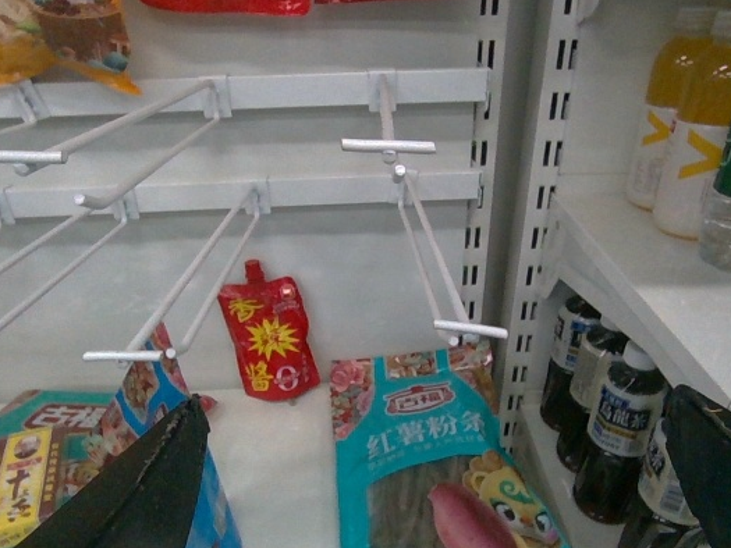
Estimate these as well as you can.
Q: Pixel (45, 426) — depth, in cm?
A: 56.7cm
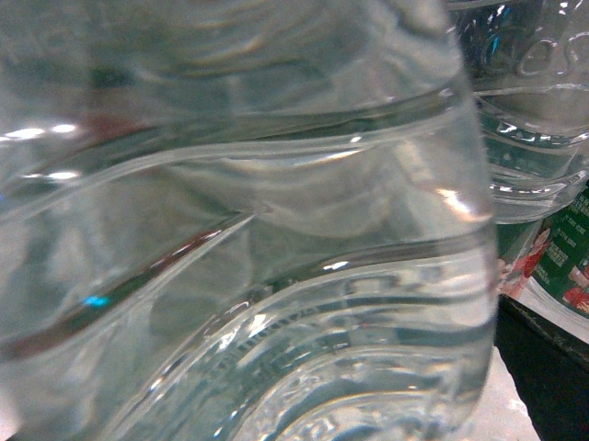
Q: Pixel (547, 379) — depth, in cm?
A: 7.8cm
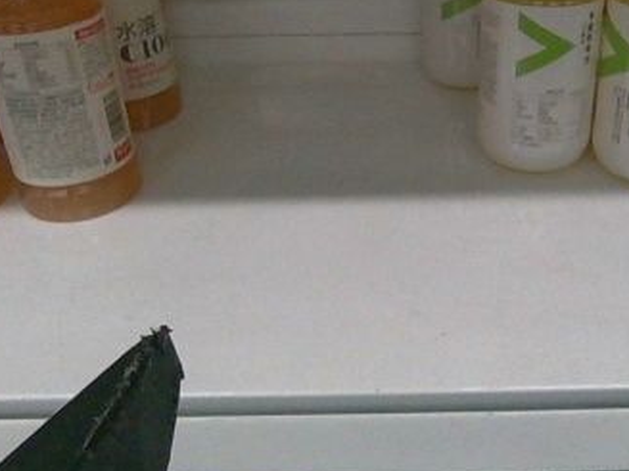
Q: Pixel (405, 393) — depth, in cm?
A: 30.4cm
